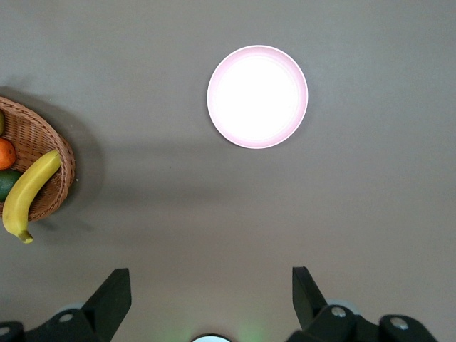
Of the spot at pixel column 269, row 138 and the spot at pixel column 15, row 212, the spot at pixel column 15, row 212 is higher.
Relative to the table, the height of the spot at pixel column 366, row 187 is 0 mm.
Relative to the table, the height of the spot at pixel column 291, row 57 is 25 mm.
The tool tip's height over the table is 436 mm.
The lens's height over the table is 582 mm.
